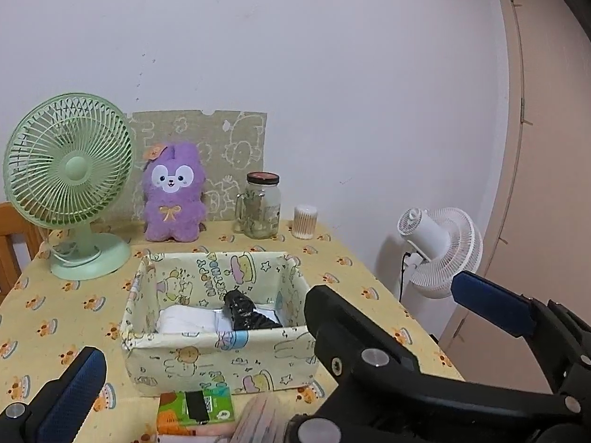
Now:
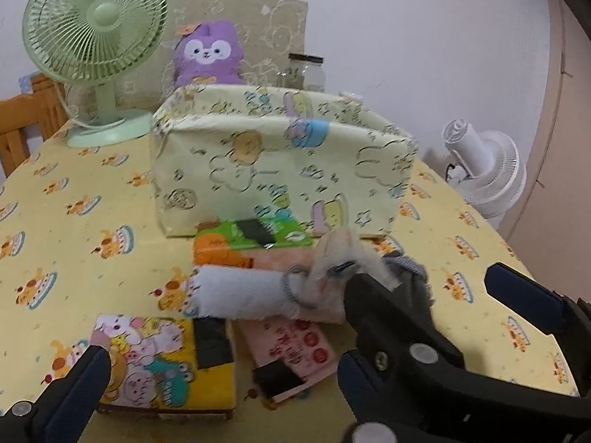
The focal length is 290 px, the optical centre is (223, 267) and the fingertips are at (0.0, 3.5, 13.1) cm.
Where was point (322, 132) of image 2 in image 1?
[243, 339]
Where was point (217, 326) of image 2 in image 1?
out of view
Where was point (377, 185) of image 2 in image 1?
[294, 359]
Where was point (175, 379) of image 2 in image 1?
out of view
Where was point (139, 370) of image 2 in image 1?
out of view
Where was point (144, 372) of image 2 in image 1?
out of view
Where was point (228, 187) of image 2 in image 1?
[179, 375]
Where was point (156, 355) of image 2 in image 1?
out of view
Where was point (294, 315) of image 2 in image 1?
out of view
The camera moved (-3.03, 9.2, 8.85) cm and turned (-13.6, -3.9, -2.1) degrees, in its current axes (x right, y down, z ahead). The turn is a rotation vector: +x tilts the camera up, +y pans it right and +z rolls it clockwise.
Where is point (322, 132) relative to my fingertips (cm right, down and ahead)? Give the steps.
In image 1: (243, 339)
Lens distortion: too large to triangulate
Depth ≈ 16.4 cm
Right of the camera ≈ 6.3 cm
Down from the camera ≈ -8.7 cm
From the fingertips = (right, down, depth) − fingertips = (6.3, -8.7, 16.4) − (0.0, 3.5, 13.1) = (6.3, -12.2, 3.3) cm
Between the fingers? no
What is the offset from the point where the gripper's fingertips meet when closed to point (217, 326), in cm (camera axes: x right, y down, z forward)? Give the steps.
In image 1: out of view, so can't triangulate
Depth ≈ 14.2 cm
Right of the camera = (x − centre x) × depth / focal length = (217 − 223) × 14.2 / 290 = -0.3 cm
Down from the camera = (y − centre y) × depth / focal length = (326 − 267) × 14.2 / 290 = 2.9 cm
From the fingertips = (right, down, depth) − fingertips = (-0.3, 2.9, 14.2) − (0.0, 3.5, 13.1) = (-0.3, -0.6, 1.1) cm
Between the fingers? maybe
